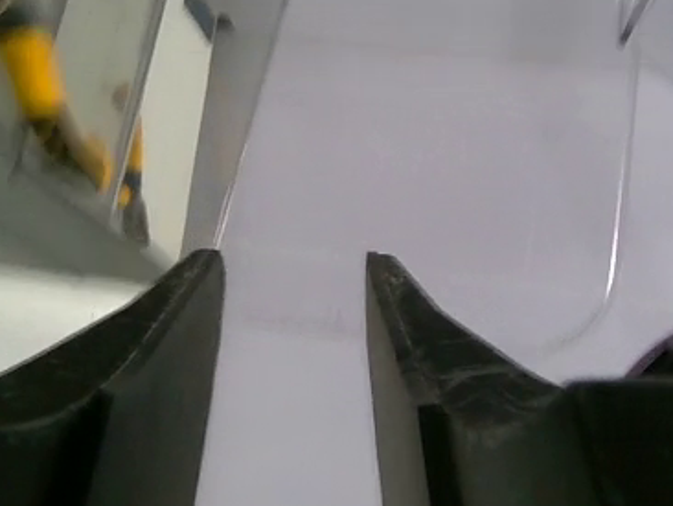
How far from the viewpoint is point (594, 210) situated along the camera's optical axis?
772 millimetres

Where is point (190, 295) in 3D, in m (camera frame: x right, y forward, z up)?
(-0.024, 0.118, -0.007)

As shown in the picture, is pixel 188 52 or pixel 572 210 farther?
pixel 572 210

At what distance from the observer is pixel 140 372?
0.288 feet

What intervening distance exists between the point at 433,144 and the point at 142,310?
28.11 inches

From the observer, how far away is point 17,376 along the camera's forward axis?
0.084m

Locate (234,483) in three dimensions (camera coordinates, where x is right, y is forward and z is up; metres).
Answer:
(-0.110, 0.800, -0.246)

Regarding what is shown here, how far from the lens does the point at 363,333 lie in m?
0.795

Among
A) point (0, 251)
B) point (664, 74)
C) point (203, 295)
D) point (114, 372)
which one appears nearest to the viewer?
point (114, 372)

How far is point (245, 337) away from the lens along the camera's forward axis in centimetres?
80.9

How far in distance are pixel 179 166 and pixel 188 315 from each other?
61.3cm

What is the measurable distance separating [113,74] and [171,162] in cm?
39.8

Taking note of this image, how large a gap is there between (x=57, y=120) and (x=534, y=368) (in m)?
0.644

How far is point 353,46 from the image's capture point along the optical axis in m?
0.816

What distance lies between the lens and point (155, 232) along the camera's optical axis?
66.5 centimetres

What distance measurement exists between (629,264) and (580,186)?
9.5 centimetres

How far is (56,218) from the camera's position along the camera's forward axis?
214 millimetres

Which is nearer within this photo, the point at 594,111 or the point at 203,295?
the point at 203,295

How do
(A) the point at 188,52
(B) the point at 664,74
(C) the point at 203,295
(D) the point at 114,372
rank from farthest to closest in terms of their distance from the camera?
(B) the point at 664,74, (A) the point at 188,52, (C) the point at 203,295, (D) the point at 114,372

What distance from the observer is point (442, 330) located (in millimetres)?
101

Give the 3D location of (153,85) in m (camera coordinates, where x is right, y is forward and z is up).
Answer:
(-0.159, 0.614, 0.146)

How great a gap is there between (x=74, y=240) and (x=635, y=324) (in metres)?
0.660

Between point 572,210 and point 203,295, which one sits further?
point 572,210
